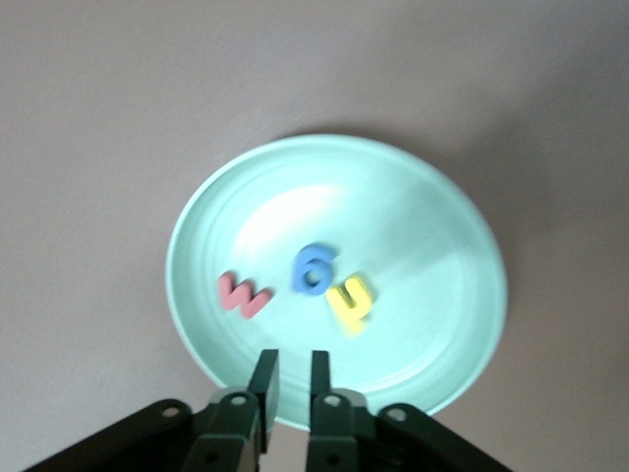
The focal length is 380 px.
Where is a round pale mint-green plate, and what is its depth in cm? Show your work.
Pixel: (400, 226)
Opposite edges: (168, 296), (501, 260)
Size in the image = √((501 − 168)² + (296 − 260)²) = 335 px
Real size ≈ 19.6 cm
Distance = focal length × real size ÷ size in the image = 380 × 19.6 ÷ 335 = 22.2 cm
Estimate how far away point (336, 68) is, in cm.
20.2
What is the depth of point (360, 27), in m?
0.193
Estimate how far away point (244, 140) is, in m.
0.225
